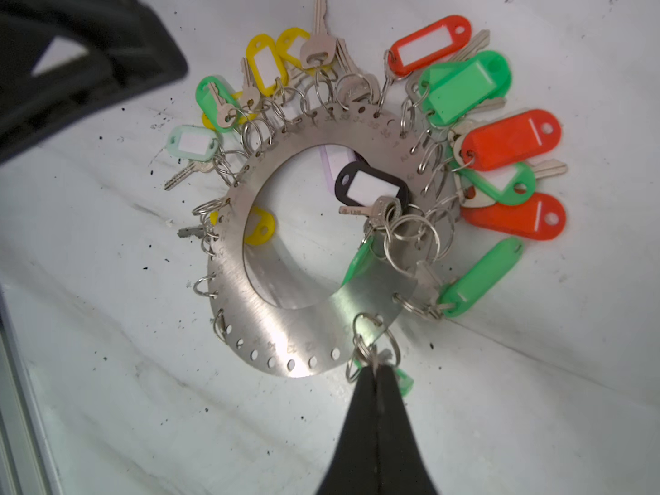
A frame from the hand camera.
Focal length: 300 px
If a scanner read this picture from top to bottom, which of the green-tagged key near (483, 76) or the green tag near (464, 292) would get scanned last?
Answer:
the green tag
To slide the green tag near (464, 292) to the horizontal centre of the photo, which way should it move, right or left?
Answer:
left
Reading the photo right to left like a line of Arabic text, do you come to the green-tagged key near (483, 76) before or after the photo's centre?
Answer:
before
